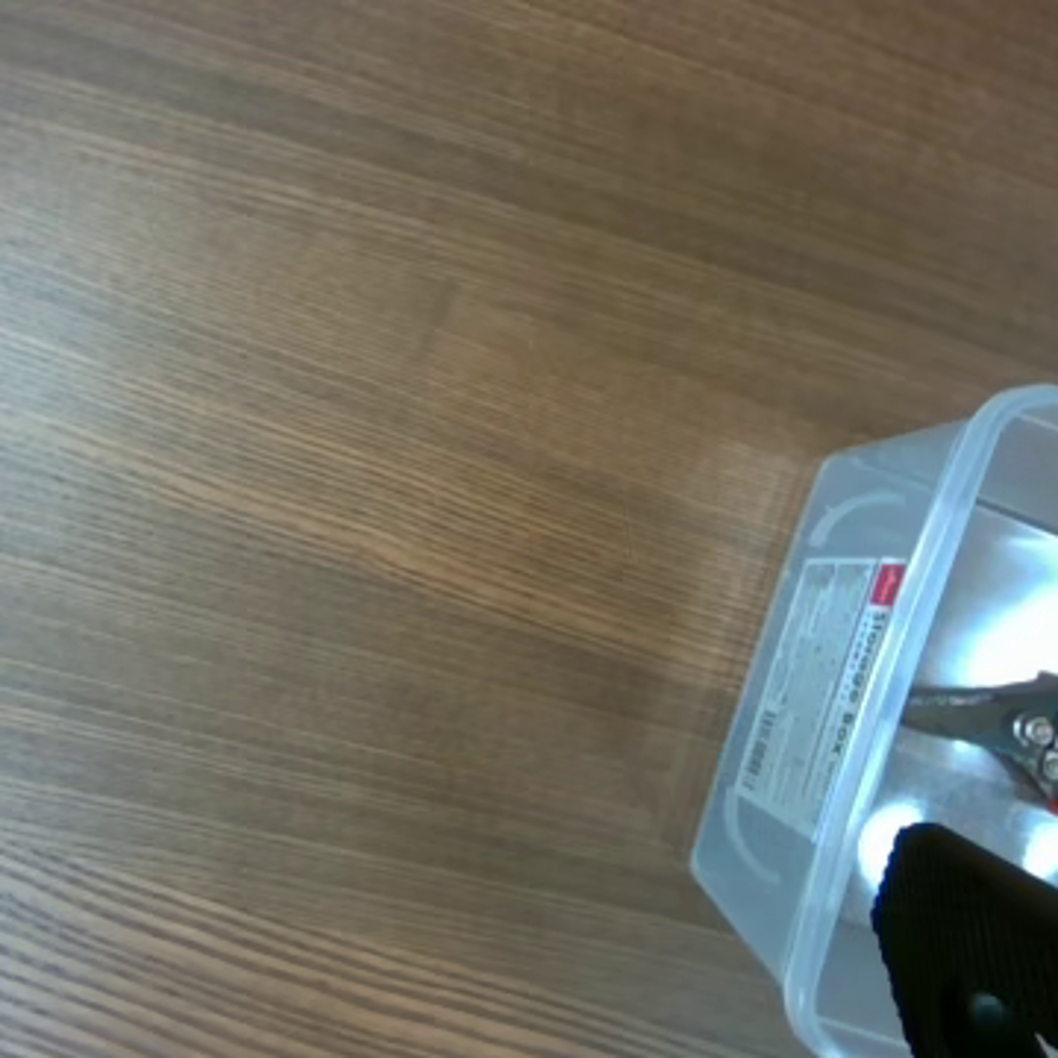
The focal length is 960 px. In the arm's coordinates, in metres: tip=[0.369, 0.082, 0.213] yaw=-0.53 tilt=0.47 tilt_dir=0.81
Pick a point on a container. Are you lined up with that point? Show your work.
Container: at (1044, 539)
Going straight down, the gripper lands at: (357, 630)
Offset right in the picture ≈ 0.257 m
Offset up in the picture ≈ 0.032 m
Picture right, in the arm's axes = (cos(yaw), sin(yaw)) = (cos(-0.53), sin(-0.53)) = (0.863, -0.506)
Picture up, in the arm's axes = (-sin(yaw), cos(yaw)) = (0.506, 0.863)
Move = offset right · picture right + offset up · picture up = 0.257 · (0.863, -0.506) + 0.032 · (0.506, 0.863) = (0.238, -0.102) m
Target = tip + move = (0.369, 0.082) + (0.238, -0.102) = (0.607, -0.020) m
Length of the move = √(0.238² + (-0.102)²) = 0.259 m
Lined up (within 0.02 m)? 0.259 ≥ 0.02, so no
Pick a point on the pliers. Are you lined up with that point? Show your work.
Pliers: at (1053, 721)
Going straight down, the gripper lands at: (357, 630)
Offset right in the picture ≈ 0.253 m
Offset up in the picture ≈ -0.034 m
Picture right, in the arm's axes = (cos(yaw), sin(yaw)) = (cos(-0.53), sin(-0.53)) = (0.863, -0.506)
Picture up, in the arm's axes = (-sin(yaw), cos(yaw)) = (0.506, 0.863)
Move = offset right · picture right + offset up · picture up = 0.253 · (0.863, -0.506) + (-0.034) · (0.506, 0.863) = (0.201, -0.157) m
Target = tip + move = (0.369, 0.082) + (0.201, -0.157) = (0.570, -0.075) m
Length of the move = √(0.201² + (-0.157)²) = 0.255 m
Lined up (within 0.02 m)? 0.255 ≥ 0.02, so no
